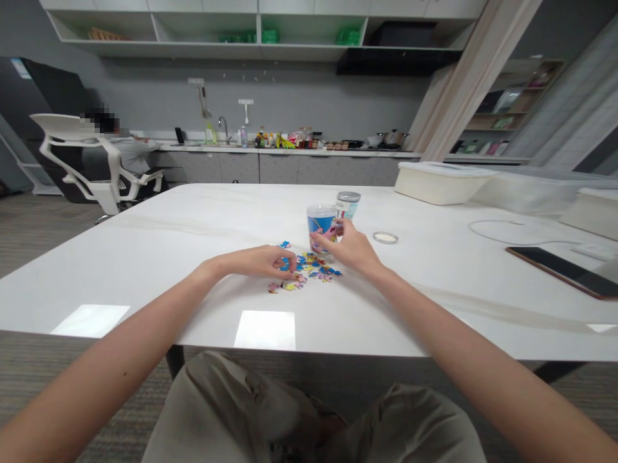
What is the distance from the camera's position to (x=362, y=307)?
12.11 inches

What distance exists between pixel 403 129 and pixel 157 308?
292.4cm

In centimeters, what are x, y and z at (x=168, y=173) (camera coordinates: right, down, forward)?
(-140.2, -76.9, 181.9)

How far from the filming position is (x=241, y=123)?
2.140 metres

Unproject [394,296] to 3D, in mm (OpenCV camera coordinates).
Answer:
(107, 111, 277)

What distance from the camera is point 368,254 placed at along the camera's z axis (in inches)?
12.93

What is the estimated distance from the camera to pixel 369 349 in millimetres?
257

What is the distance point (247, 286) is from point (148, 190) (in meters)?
2.050

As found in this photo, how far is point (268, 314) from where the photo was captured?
10.72 inches

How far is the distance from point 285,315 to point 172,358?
552mm

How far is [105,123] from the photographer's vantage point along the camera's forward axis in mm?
1246

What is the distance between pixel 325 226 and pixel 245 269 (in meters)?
0.170

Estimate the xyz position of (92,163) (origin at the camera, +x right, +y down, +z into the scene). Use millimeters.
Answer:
(-1642, -690, 1300)

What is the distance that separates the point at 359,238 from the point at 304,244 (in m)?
0.148

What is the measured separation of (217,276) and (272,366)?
788 mm

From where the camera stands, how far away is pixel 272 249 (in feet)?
1.030

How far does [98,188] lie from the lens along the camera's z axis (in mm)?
1370

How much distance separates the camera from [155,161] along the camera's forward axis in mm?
1926
